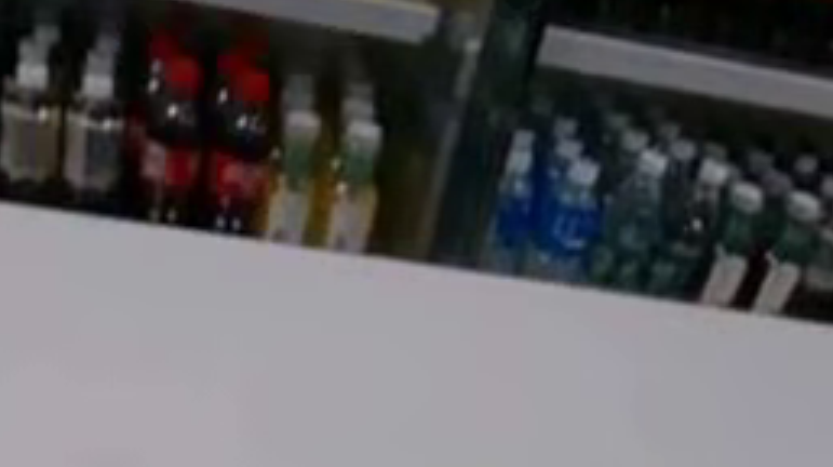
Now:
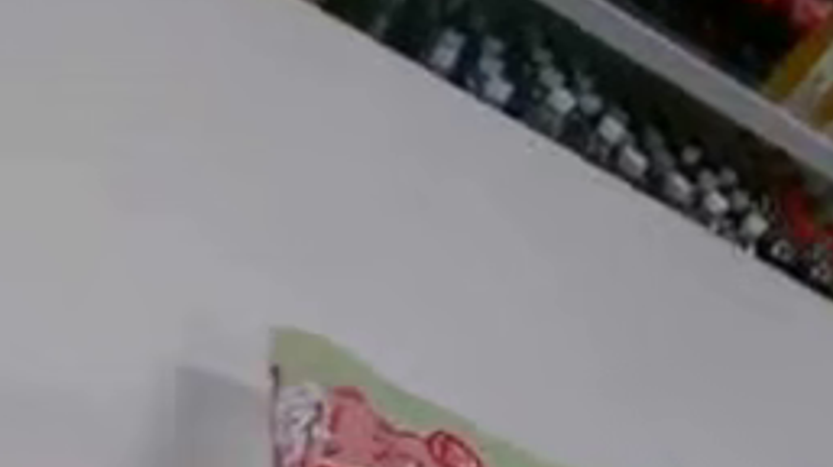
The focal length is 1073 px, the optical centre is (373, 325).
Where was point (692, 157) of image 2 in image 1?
[808, 167]
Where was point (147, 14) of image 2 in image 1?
[184, 376]
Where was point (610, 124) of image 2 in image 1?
[710, 167]
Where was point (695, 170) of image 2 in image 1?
[815, 180]
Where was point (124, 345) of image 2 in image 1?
out of view
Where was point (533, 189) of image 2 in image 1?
[670, 388]
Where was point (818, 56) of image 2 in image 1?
out of view
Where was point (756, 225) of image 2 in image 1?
out of view
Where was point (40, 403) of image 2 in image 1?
out of view
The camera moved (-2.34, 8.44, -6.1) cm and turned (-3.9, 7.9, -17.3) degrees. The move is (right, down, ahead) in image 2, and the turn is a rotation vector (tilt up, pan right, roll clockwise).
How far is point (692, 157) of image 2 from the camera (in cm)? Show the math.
Same point in image 1: (808, 167)
Lens distortion: small
With the camera's turn undone = (808, 167) rotated by (3.9, -7.9, 17.3) degrees = (685, 212)
Parallax in y = 212 - 157 = 55 px
Pixels from centre = 212 - 325 = -113 px
Depth = (focal length * move down - pixels from centre * move ahead) / parallax = (1073 * 8.44 - (-113) * (-6.1)) / 55 = (9056.12 - 689.3) / 55 = 8366.82 / 55 = 152.1 cm
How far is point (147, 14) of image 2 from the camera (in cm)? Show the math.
Same point in image 1: (184, 376)
Lens distortion: small
With the camera's turn undone = (184, 376) rotated by (3.9, -7.9, 17.3) degrees = (33, 221)
Parallax in y = 221 - 14 = 207 px
Pixels from centre = 221 - 325 = -104 px
Depth = (focal length * move down - pixels from centre * move ahead) / parallax = (1073 * 8.44 - (-104) * (-6.1)) / 207 = (9056.12 - 634.4) / 207 = 8421.72 / 207 = 40.7 cm
